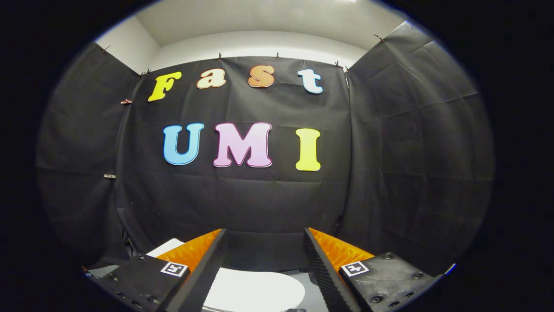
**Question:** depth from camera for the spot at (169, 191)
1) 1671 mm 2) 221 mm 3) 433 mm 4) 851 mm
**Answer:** 4

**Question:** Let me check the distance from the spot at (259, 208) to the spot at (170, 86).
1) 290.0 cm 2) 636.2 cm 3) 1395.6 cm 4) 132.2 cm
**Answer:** 4

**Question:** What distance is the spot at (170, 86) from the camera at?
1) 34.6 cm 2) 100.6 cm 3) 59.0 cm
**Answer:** 2

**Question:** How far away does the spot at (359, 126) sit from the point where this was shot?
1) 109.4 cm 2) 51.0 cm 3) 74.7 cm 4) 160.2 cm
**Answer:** 1

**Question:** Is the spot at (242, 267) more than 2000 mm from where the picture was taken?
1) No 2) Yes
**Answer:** 1

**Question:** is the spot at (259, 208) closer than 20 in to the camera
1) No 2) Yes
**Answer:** 1

